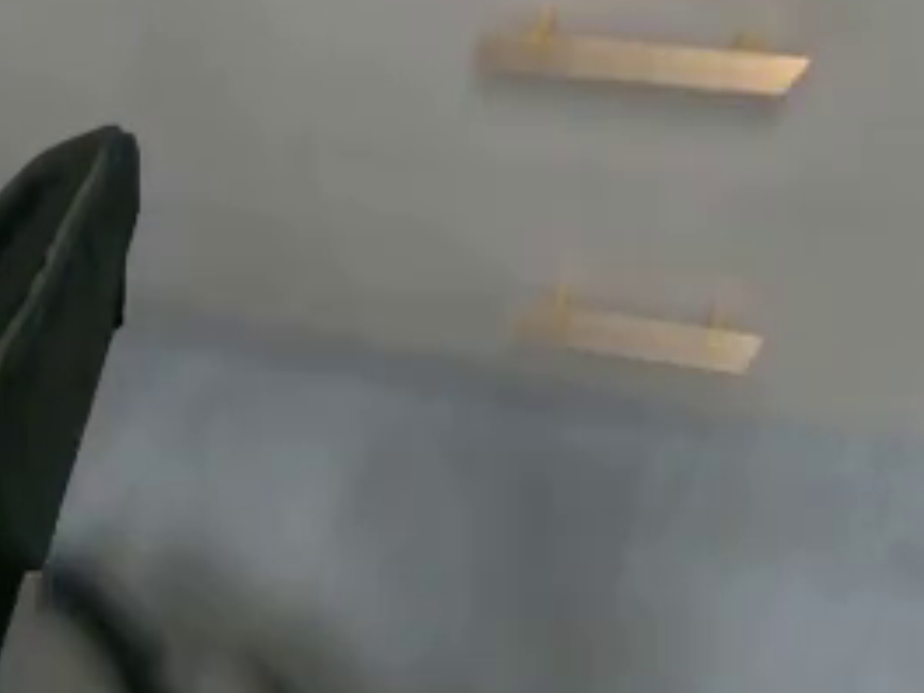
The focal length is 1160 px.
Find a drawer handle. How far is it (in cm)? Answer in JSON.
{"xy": [540, 50], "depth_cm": 53.6}
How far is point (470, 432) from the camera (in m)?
0.855
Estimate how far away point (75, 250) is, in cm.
11.1
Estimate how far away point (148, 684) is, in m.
0.767
